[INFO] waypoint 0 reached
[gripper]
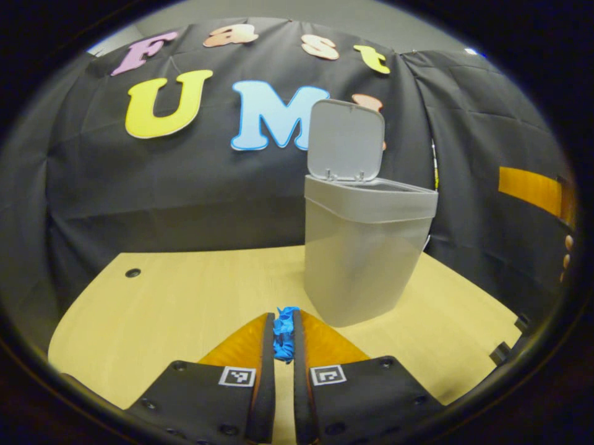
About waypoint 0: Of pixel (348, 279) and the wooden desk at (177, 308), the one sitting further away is the wooden desk at (177, 308).
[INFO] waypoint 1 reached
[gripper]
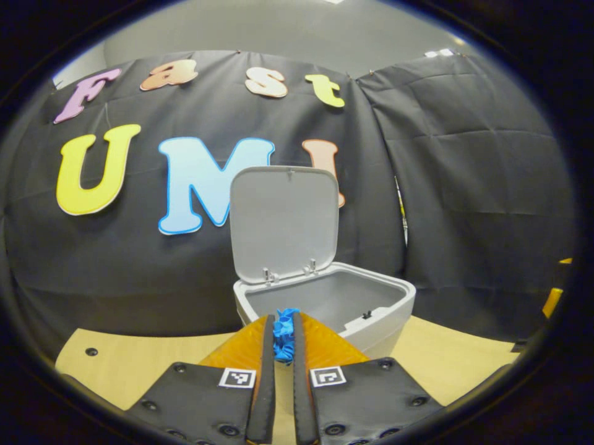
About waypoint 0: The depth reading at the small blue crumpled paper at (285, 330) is 10.8 cm.
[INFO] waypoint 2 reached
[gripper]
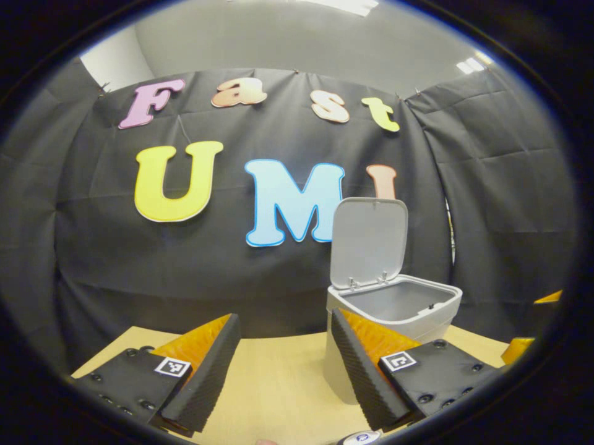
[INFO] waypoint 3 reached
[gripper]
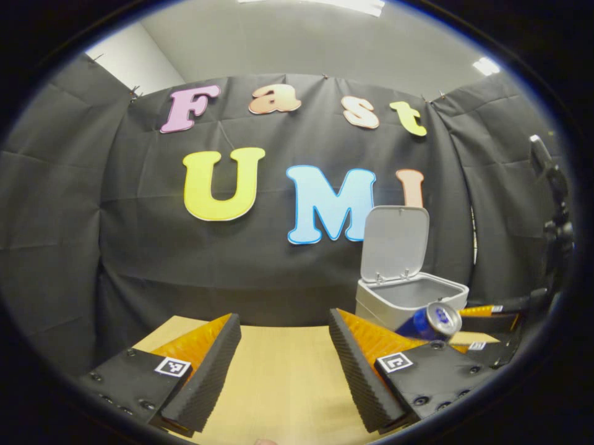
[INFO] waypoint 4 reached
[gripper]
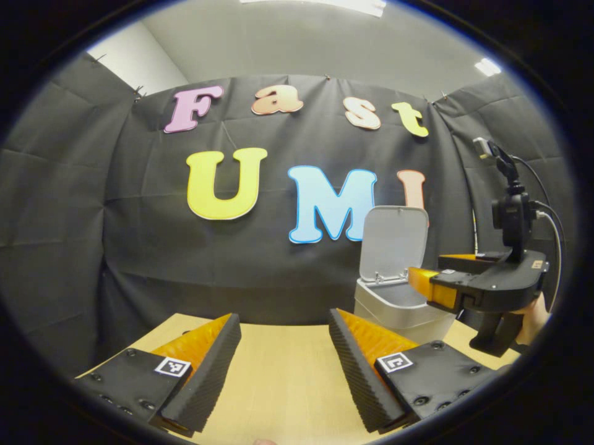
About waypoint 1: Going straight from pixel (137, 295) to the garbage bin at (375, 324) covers 59.7 cm.
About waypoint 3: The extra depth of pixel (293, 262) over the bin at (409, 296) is 24.3 cm.
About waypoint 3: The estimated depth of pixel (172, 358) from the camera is 6.1 cm.
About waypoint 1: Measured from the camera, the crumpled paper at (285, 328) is 11.4 cm away.
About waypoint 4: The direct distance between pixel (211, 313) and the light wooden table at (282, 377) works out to 43.3 cm.
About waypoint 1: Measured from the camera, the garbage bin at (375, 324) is 18.1 cm away.
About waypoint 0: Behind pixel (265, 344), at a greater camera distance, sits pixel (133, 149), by 37.4 cm.
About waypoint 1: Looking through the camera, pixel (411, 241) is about 72.5 cm away.
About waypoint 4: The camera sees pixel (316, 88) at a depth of 77.4 cm.
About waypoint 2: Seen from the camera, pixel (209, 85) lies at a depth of 62.1 cm.
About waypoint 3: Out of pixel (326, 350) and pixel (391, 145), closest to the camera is pixel (326, 350).
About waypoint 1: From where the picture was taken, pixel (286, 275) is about 33.8 cm away.
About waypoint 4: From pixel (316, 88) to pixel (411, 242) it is 89.3 cm.
